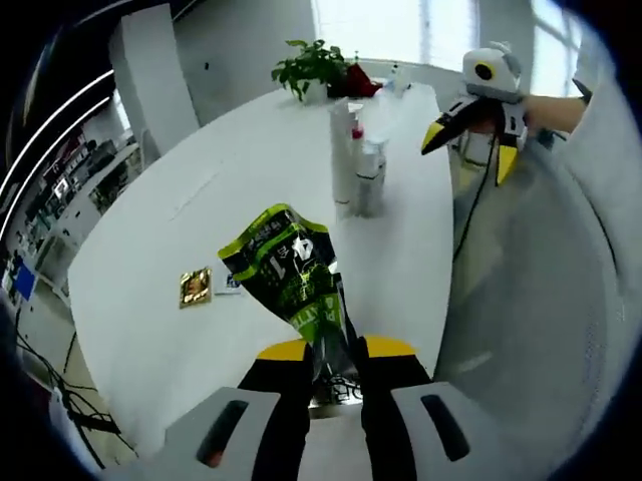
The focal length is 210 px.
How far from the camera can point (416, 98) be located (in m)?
0.894

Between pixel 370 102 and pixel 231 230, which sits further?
pixel 370 102

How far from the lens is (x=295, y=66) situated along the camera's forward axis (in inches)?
28.79

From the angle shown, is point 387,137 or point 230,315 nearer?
point 230,315

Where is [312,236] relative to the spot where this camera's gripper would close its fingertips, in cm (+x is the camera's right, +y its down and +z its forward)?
(-0.6, -5.2, 0.5)

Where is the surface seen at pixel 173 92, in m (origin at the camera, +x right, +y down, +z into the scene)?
(-1.959, -1.894, 1.682)

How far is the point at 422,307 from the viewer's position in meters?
0.244

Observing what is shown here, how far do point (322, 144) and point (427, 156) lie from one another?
28.2cm

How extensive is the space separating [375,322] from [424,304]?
7.0 cm

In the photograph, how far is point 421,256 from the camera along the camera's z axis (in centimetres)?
29.2

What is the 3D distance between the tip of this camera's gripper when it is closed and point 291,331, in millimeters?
140

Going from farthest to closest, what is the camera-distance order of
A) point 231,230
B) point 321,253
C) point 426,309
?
point 231,230, point 426,309, point 321,253

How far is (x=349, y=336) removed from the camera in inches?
4.25

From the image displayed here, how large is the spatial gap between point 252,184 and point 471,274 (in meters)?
0.465

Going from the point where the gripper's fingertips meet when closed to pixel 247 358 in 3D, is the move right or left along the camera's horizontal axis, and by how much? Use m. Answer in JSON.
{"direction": "left", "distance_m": 0.095}

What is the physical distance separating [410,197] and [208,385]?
44.8 cm

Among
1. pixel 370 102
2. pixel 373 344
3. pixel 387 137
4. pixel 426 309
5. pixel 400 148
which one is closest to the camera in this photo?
pixel 373 344

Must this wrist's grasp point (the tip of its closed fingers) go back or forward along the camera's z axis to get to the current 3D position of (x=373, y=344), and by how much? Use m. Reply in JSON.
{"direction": "back", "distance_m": 0.032}

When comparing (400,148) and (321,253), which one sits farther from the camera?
(400,148)

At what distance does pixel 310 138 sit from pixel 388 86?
0.810 metres

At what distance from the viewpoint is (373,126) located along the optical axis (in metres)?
0.610

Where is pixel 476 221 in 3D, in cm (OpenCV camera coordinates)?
(26.1, -3.2, 29.9)

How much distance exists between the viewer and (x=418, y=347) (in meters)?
0.213

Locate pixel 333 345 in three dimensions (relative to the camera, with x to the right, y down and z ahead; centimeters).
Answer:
(0.4, 5.4, 10.1)

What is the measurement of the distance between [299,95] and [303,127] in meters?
0.372

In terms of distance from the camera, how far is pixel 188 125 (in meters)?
2.145

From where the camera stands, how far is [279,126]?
2.232 feet
